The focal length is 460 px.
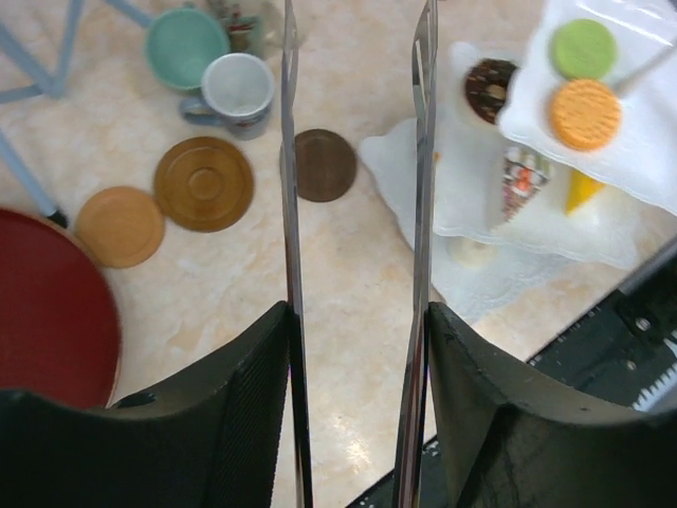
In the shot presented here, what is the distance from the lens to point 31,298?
1.589ft

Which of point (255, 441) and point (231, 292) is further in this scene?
point (231, 292)

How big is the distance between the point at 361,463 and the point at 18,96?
508mm

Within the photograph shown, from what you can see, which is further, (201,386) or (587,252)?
(587,252)

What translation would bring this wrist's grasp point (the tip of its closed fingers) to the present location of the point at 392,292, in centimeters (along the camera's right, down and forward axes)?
(5.6, 2.5, 37.7)

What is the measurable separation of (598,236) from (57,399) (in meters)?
0.55

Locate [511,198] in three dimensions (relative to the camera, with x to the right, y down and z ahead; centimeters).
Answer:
(14.7, -4.7, 38.1)

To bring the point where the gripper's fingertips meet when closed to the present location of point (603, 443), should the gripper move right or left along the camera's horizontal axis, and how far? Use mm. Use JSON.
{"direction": "right", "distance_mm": 20}

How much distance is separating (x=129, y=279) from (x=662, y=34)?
1.732ft

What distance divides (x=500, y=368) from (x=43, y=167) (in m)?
0.56

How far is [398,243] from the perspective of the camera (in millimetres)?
538

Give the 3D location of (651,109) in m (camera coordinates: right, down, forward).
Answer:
(0.221, -0.102, 0.309)

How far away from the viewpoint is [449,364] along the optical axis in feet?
0.36

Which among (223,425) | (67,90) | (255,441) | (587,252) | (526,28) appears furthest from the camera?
(526,28)

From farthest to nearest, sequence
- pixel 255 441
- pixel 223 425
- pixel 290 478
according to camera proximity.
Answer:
pixel 290 478 → pixel 255 441 → pixel 223 425

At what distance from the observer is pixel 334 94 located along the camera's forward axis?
1.850ft

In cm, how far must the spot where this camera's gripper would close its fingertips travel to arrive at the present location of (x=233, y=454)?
7.7

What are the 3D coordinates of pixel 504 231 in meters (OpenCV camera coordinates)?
(0.148, -0.020, 0.401)

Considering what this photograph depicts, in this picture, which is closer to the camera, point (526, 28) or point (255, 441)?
point (255, 441)

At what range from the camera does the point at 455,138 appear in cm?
41.7

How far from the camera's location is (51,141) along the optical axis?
20.43 inches

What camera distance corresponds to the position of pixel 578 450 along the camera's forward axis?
4.8 centimetres

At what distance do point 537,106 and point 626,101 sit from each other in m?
0.07

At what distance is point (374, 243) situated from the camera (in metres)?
0.54

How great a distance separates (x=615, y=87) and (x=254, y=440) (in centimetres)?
34.2

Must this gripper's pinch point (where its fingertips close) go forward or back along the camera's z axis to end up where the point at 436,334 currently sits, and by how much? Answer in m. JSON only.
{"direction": "back", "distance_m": 0.022}

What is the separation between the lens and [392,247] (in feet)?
1.76
